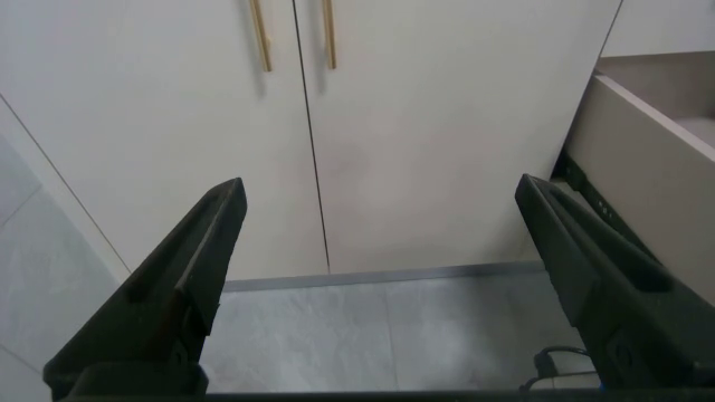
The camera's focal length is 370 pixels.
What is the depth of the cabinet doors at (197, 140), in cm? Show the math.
Real span ≈ 37.8 cm
Opposite edges: (35, 140), (310, 140)
Span in pixels = 310 − 35 = 275 px
Depth = focal length × real span ÷ span in pixels = 370 × 37.8 ÷ 275 = 50.9 cm
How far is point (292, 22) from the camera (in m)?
0.427
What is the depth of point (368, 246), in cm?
71.1
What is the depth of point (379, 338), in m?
0.763
